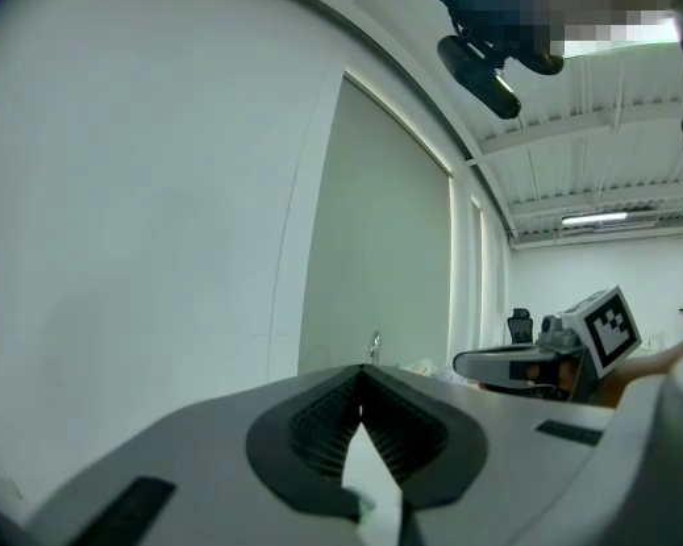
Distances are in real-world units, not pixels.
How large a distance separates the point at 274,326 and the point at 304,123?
2.322 feet

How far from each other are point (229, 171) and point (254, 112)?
239 millimetres

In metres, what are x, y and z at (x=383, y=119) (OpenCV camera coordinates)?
(0.280, -1.105, 1.185)

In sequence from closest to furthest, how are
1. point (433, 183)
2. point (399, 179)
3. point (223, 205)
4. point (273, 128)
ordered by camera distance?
1. point (223, 205)
2. point (273, 128)
3. point (399, 179)
4. point (433, 183)

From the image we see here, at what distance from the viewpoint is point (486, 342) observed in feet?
7.10

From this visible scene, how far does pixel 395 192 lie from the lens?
1.21 m

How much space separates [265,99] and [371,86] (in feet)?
3.13

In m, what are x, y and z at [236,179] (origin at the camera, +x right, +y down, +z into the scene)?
(-0.295, -0.256, 0.494)

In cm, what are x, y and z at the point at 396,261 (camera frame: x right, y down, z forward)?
(33.8, -7.3, 118.7)

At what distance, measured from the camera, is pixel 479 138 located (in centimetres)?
157.6

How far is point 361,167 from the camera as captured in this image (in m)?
1.03

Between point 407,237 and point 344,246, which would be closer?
point 344,246

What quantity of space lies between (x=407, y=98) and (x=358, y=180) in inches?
35.63

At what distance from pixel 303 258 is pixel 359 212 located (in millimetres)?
531

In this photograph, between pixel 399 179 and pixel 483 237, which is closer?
pixel 399 179

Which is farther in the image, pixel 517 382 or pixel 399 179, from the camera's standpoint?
pixel 399 179

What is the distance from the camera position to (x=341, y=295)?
3.032 ft

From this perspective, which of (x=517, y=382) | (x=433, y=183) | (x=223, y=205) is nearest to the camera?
(x=517, y=382)

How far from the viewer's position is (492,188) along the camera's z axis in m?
2.07

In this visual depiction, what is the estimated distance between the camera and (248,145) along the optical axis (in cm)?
51.0

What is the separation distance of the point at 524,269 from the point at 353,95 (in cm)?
452.4

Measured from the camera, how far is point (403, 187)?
4.178 ft

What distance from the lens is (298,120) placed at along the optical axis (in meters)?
0.61
